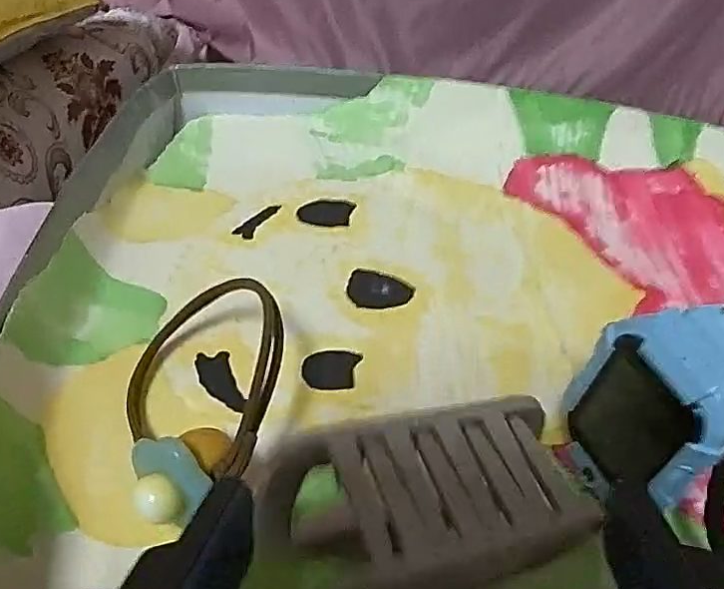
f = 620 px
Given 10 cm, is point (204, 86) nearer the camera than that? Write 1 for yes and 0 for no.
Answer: 0
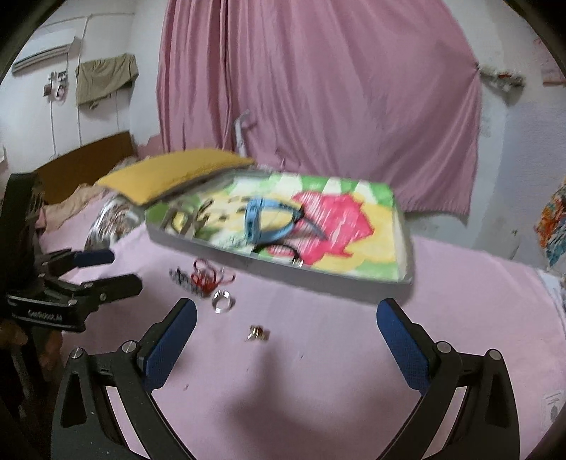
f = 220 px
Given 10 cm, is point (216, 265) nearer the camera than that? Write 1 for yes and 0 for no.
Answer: 0
